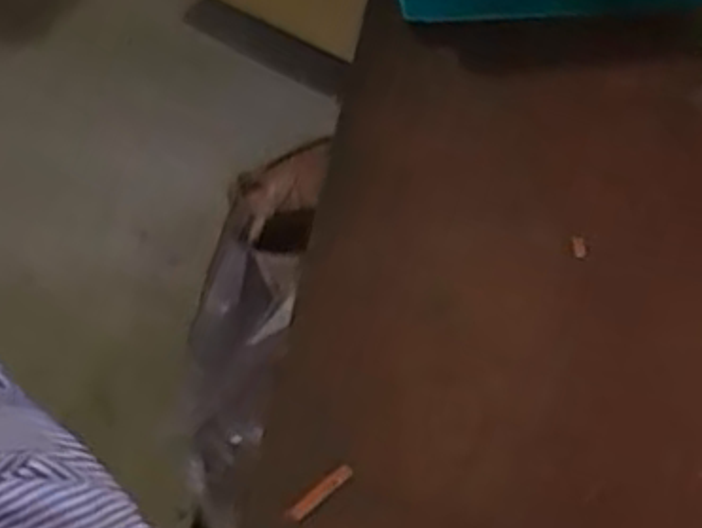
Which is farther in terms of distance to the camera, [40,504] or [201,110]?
[201,110]

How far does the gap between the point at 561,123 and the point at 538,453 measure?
0.443ft

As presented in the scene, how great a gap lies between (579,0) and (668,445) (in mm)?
188

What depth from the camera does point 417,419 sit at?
0.344 m

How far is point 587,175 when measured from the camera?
395 mm

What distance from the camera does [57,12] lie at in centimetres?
175.8

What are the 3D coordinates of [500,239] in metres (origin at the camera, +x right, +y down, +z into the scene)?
(0.054, -0.009, 0.387)

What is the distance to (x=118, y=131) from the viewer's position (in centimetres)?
167.4

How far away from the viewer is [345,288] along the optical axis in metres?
0.382

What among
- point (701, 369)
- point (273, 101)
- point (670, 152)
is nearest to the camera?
point (701, 369)

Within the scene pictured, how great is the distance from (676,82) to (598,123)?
0.046m

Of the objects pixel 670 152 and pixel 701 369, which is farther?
pixel 670 152

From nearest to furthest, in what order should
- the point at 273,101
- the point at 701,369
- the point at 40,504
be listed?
the point at 40,504, the point at 701,369, the point at 273,101

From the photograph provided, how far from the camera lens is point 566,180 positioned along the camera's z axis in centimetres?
39.5

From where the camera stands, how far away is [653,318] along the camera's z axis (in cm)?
36.6

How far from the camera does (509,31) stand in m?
0.445

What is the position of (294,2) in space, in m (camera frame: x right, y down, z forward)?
(-0.075, -0.353, 1.470)

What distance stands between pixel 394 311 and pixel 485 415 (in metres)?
0.052

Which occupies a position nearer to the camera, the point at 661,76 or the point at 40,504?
the point at 40,504

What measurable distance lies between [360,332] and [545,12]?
16.3cm

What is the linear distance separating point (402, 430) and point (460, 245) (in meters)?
0.078

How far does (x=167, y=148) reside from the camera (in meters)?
1.641

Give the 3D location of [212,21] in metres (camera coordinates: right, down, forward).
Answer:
(-0.197, -0.351, 1.587)
